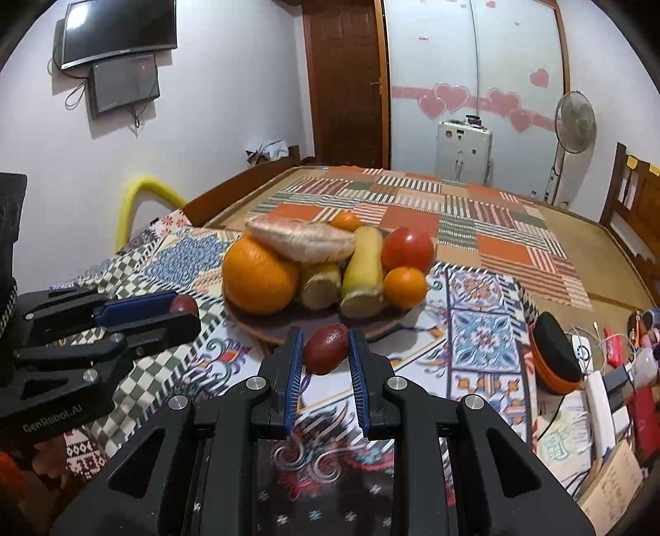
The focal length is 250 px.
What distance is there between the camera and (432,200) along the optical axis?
34.91 inches

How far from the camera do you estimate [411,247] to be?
0.653 feet

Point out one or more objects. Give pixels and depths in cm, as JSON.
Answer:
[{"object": "plate", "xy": [387, 322], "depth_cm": 18.3}]

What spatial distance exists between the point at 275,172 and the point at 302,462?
126.1 cm

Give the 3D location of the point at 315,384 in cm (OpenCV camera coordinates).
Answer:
(-0.5, 8.0, 17.1)

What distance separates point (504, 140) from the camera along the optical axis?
137.4cm

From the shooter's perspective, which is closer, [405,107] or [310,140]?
[405,107]

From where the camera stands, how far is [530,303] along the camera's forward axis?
0.882 ft

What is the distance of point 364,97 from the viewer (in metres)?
2.125

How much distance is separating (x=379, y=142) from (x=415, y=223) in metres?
2.038

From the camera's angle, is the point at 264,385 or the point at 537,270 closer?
the point at 264,385

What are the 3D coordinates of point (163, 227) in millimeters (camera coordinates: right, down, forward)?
(-485, -141, 661)

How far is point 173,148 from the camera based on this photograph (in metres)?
1.182

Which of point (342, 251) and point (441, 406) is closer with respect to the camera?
point (441, 406)

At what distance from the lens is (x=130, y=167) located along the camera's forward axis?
0.960 metres

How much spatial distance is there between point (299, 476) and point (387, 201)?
90.3cm

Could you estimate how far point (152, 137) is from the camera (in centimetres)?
101.9

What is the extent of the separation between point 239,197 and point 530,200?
1.395m
